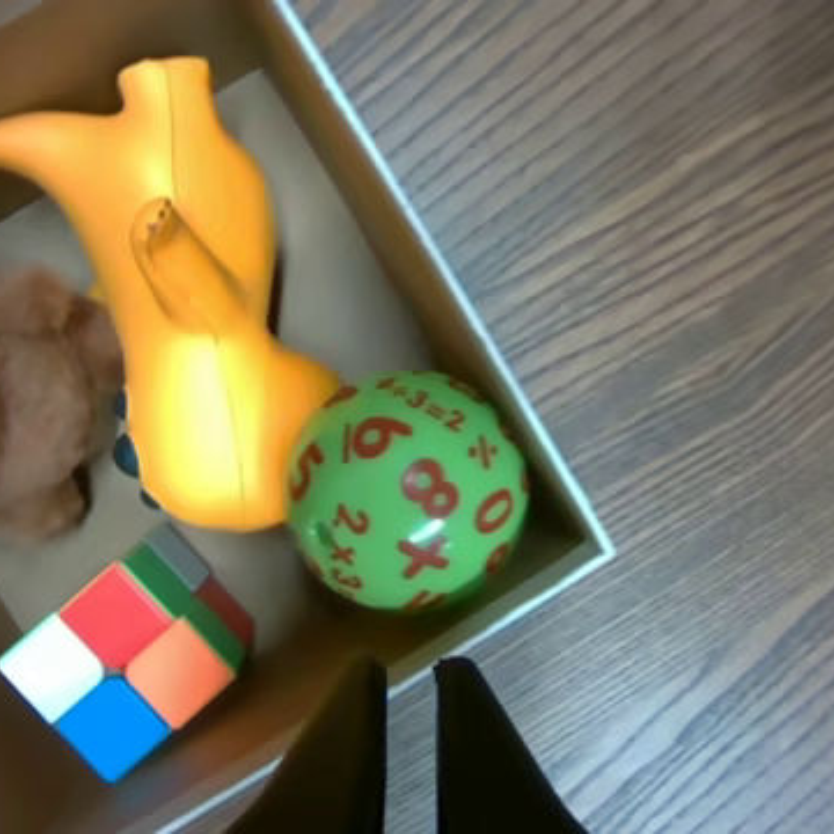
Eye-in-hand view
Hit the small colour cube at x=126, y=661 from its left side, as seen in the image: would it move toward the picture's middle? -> yes
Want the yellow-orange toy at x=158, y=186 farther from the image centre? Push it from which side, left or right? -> right
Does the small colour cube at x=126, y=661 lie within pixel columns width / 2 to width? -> no
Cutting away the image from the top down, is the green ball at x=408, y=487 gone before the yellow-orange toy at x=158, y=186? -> no
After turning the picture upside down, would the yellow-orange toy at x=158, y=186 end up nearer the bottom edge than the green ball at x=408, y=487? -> yes
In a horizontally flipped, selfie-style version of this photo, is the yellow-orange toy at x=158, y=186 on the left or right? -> right
